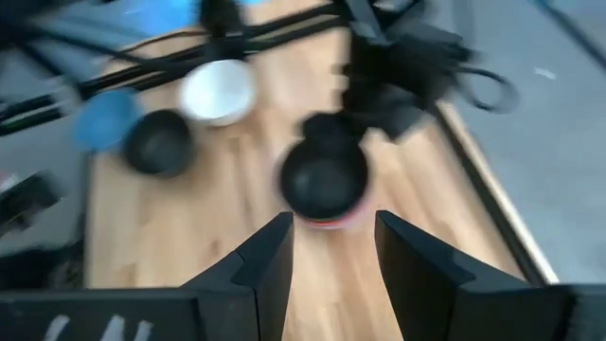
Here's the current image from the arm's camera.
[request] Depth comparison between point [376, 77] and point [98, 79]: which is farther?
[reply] Comparing point [376, 77] with point [98, 79], the object at greater depth is point [98, 79].
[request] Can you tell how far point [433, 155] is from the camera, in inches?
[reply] From where the picture was taken, point [433, 155] is about 22.8in away.
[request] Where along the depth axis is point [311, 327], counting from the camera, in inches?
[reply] In camera coordinates, point [311, 327] has a depth of 19.1in.
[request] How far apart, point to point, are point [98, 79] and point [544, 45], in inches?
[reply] The segment joining point [98, 79] and point [544, 45] has a length of 85.6in.
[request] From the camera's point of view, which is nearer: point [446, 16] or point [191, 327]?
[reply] Of point [446, 16] and point [191, 327], the camera is closer to point [191, 327].
